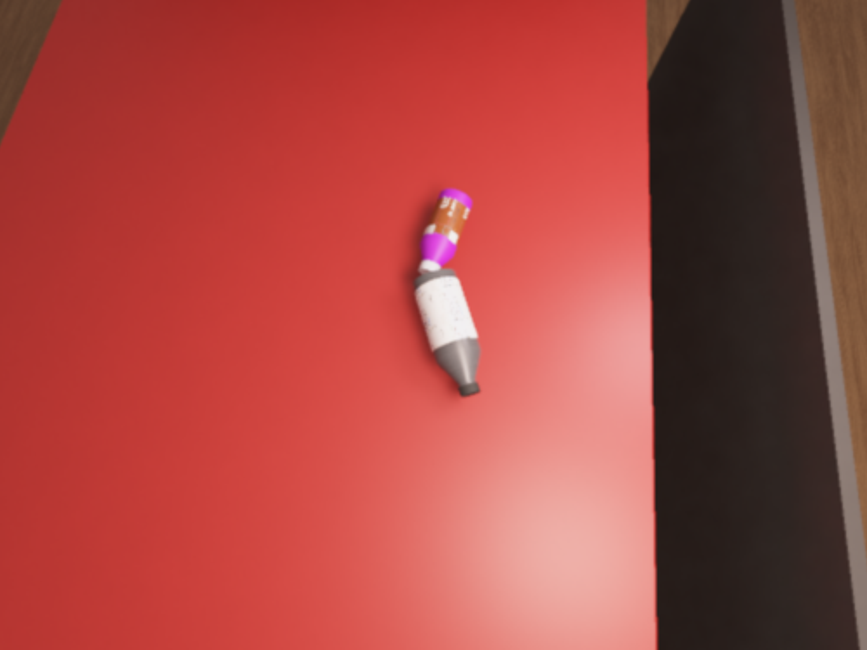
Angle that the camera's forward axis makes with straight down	18 degrees
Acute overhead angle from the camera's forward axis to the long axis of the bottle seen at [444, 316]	17 degrees
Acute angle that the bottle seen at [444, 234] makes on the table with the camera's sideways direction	71 degrees
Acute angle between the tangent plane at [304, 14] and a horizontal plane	0 degrees
